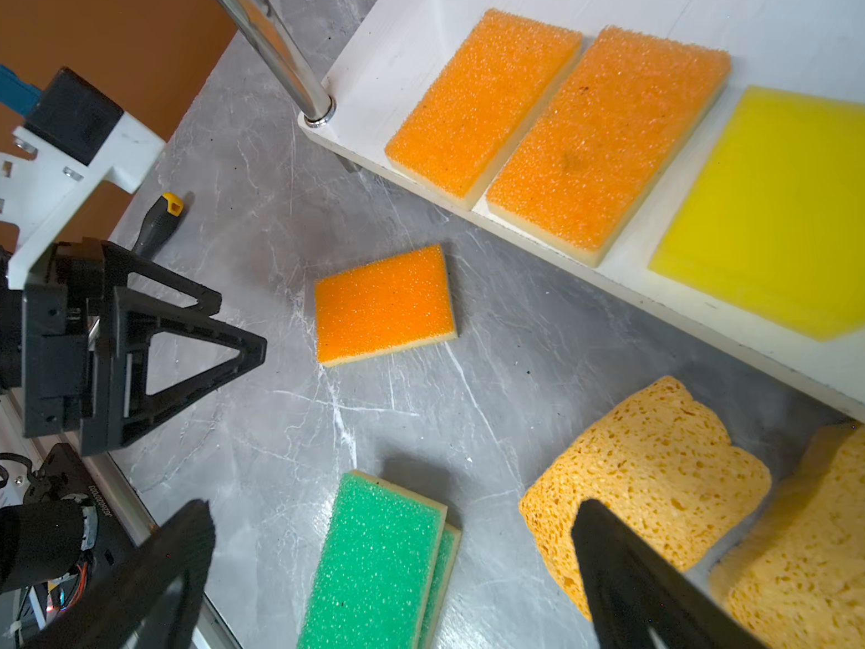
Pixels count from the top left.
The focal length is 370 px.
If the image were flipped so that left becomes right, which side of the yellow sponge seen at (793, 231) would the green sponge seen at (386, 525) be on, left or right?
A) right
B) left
A
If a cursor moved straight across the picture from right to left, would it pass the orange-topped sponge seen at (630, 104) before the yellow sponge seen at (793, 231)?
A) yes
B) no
B
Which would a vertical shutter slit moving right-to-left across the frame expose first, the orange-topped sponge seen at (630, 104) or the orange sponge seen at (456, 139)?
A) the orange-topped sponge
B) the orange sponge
A
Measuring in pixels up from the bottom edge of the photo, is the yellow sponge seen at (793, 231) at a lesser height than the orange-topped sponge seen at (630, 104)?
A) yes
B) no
A
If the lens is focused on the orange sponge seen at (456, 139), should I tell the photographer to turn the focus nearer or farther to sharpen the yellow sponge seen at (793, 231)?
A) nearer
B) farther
A
